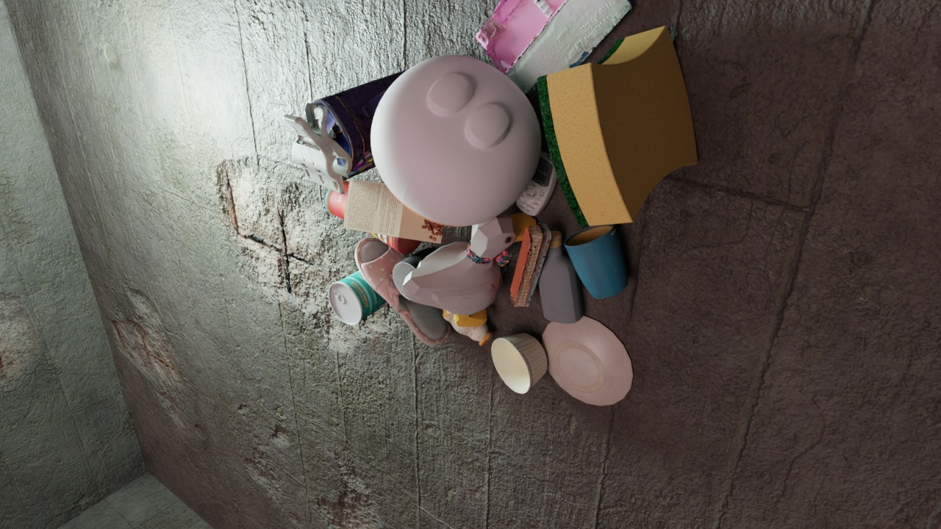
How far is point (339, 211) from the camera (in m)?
1.352
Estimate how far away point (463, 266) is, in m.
1.152
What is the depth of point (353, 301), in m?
1.406
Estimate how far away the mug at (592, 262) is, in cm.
110.6
